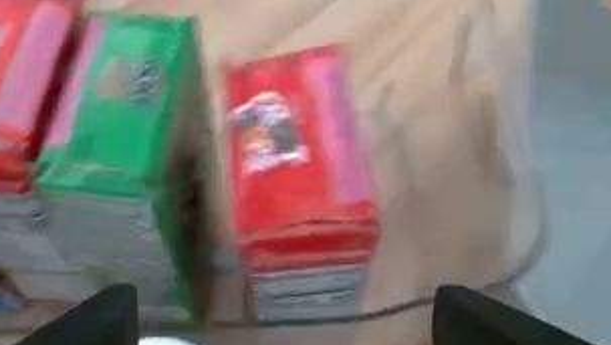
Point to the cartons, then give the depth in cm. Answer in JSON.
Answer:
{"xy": [136, 160], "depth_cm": 19.2}

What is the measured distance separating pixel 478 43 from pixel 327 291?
0.799 ft

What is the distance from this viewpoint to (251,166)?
7.58 inches

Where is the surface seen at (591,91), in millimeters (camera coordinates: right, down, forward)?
(151, -42, 369)

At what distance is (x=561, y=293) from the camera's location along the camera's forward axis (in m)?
0.314

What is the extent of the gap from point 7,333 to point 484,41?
0.309m

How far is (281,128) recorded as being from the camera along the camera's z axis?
0.201 m

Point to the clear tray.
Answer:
[497, 140]

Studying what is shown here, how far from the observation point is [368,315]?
300 mm

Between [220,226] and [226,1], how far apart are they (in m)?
0.162

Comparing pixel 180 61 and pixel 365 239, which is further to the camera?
pixel 180 61

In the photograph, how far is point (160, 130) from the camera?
0.199 m

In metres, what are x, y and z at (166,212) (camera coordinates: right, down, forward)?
(-0.046, 0.013, 0.209)

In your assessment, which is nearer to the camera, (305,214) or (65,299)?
(305,214)

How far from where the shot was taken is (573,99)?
1.223 feet

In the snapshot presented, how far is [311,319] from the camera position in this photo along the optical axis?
0.229 meters

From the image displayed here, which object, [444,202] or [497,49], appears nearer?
[444,202]

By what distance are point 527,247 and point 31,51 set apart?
24.0 cm

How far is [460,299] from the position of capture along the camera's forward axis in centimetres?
10.0
